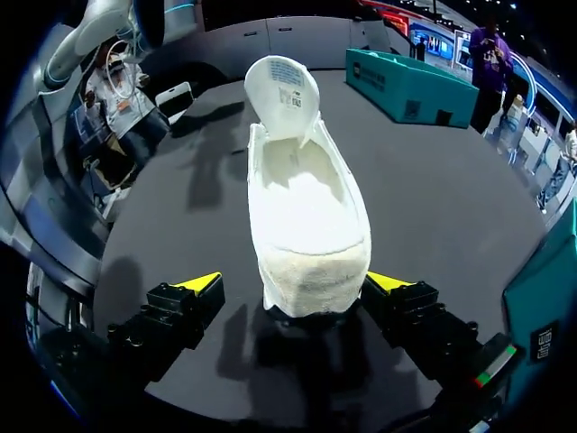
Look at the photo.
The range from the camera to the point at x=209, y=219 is 9.4 in.
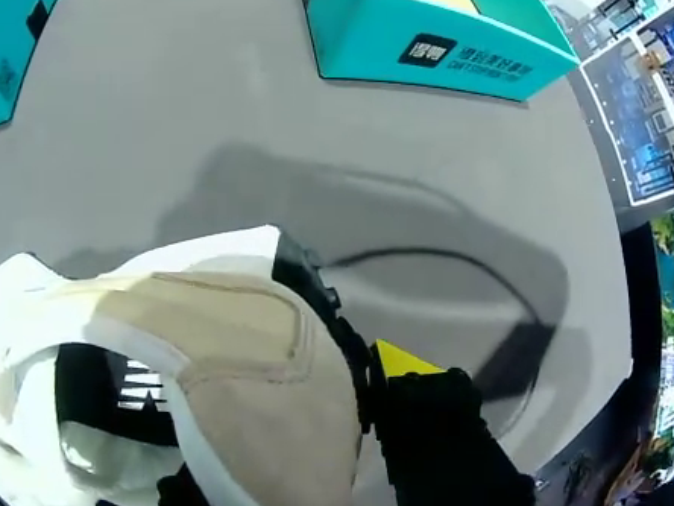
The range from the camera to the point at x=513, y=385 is 14.1 in.
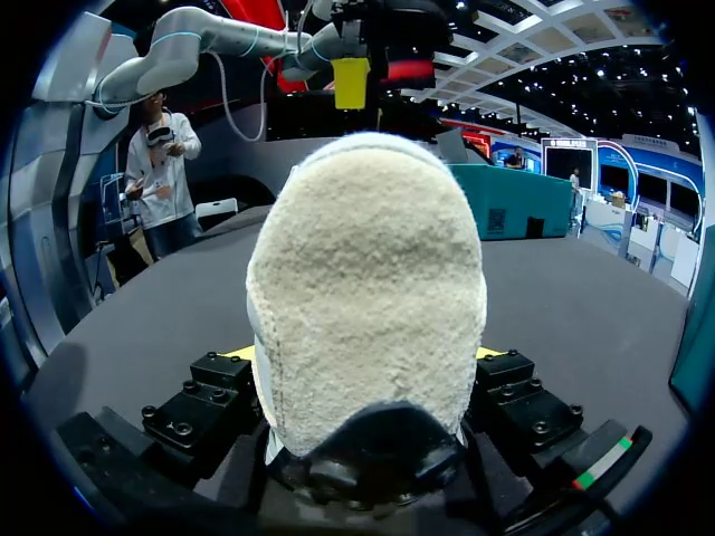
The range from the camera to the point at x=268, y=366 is 2.1 in.
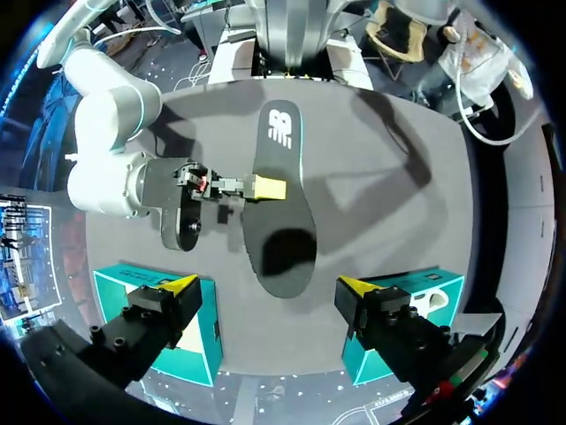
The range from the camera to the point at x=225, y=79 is 28.4 in.
